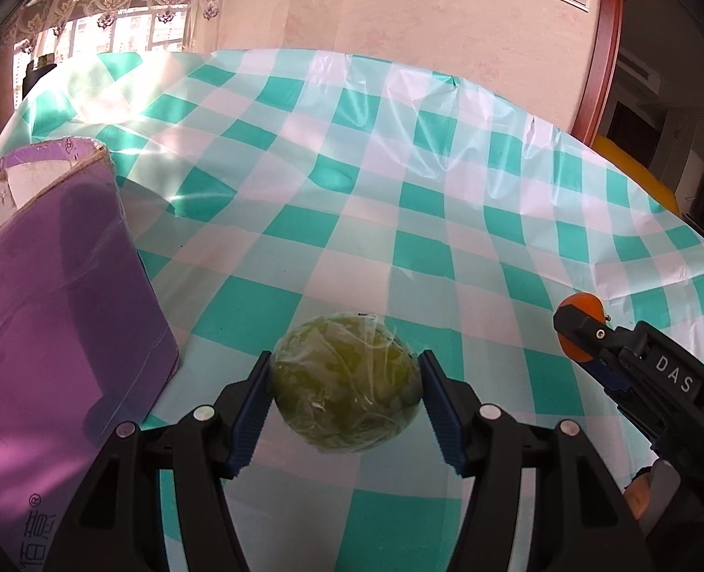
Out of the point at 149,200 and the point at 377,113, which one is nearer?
the point at 149,200

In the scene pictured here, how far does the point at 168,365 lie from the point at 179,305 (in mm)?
54

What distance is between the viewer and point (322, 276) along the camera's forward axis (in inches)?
8.30

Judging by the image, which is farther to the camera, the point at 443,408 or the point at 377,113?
the point at 377,113

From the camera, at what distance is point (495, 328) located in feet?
0.66

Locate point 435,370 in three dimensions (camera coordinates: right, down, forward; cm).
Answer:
(3.0, 3.0, 9.7)

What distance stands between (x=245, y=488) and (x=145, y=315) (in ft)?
0.29

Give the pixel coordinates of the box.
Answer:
(65, 282)

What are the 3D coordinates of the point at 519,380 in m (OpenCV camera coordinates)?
(0.117, 0.066, 0.168)

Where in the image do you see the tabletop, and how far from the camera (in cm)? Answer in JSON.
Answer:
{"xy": [396, 188], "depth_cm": 34.4}

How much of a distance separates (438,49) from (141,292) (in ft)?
2.94

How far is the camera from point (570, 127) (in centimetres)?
49.6

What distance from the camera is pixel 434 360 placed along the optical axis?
10.3 centimetres

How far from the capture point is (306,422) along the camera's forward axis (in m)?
0.09

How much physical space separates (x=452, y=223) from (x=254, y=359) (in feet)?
0.86

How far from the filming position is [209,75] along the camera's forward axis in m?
0.30

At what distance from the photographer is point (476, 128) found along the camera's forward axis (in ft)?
1.07

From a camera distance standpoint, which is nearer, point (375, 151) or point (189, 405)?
point (189, 405)

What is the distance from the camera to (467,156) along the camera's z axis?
0.34m

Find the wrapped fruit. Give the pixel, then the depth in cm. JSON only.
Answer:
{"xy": [345, 387], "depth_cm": 8.8}
